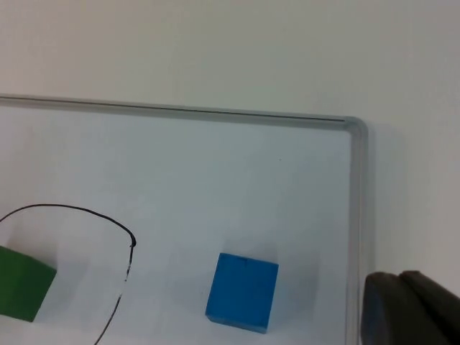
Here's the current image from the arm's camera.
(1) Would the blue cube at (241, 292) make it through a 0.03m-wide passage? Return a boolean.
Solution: false
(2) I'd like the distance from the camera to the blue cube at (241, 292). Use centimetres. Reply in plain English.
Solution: The blue cube at (241, 292) sits 34.2cm from the camera.
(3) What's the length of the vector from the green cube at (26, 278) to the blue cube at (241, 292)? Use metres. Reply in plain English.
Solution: A straight line from the green cube at (26, 278) to the blue cube at (241, 292) would be 0.186m long.
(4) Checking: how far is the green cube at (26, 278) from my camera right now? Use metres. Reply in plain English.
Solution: The camera sees the green cube at (26, 278) at a depth of 0.376m.
